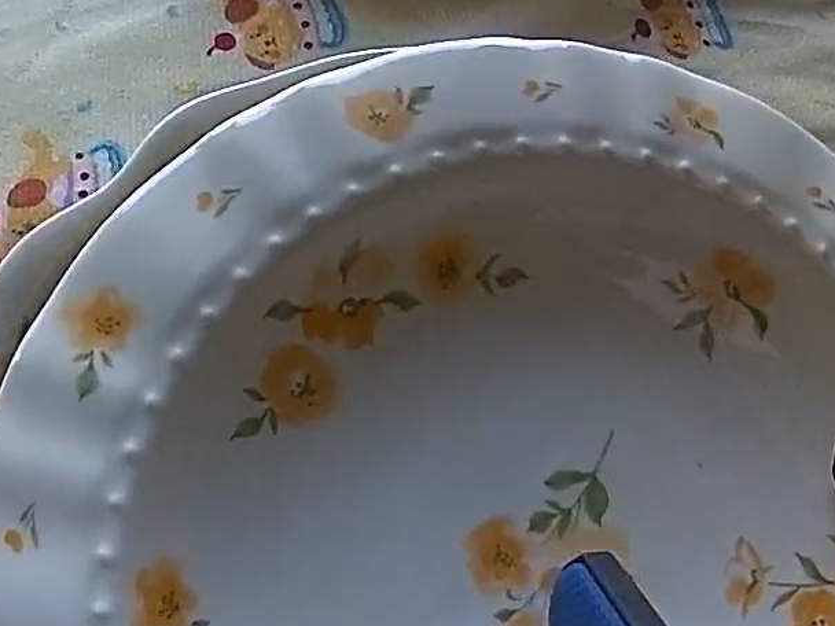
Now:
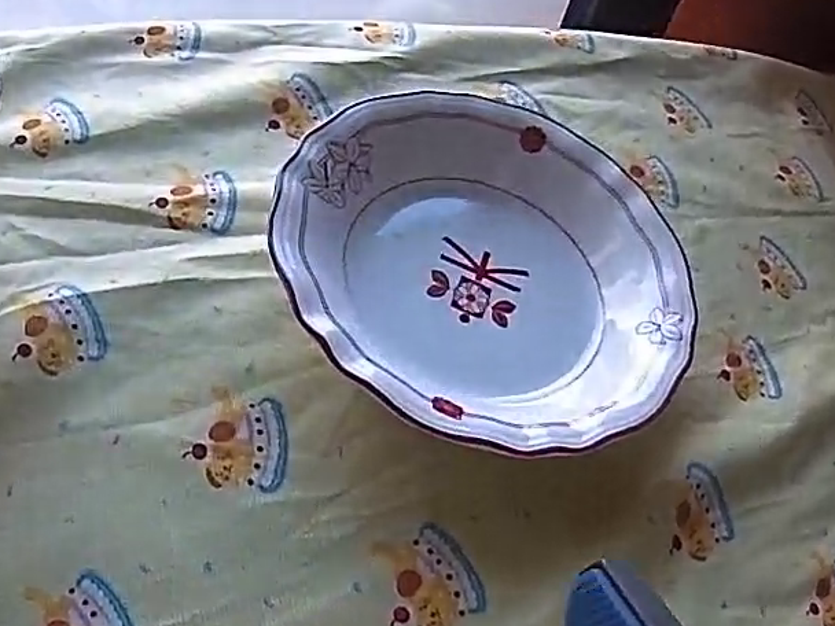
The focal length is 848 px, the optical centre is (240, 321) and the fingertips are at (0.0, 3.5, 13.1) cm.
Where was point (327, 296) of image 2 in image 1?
out of view
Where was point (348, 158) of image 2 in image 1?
out of view
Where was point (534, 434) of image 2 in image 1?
out of view
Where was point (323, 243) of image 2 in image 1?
out of view
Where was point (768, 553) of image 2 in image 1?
[780, 78]
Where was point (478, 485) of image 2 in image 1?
out of view
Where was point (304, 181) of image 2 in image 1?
out of view
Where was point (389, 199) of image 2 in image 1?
out of view
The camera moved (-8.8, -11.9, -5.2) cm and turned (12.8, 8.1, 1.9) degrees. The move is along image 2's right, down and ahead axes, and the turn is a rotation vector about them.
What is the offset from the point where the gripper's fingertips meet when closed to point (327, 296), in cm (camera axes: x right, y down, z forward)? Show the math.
Match in image 1: out of view, so can't triangulate
Depth by eye ≈ 30.3 cm
Right of the camera = (x - centre x) × depth / focal length = (327 - 240) × 30.3 / 848 = 3.1 cm
Down from the camera = (y - centre y) × depth / focal length = (296 - 321) × 30.3 / 848 = -0.9 cm
From the fingertips = (right, down, depth) - fingertips = (3.1, -0.9, 30.3) - (0.0, 3.5, 13.1) = (3.1, -4.4, 17.2) cm
Between the fingers? no
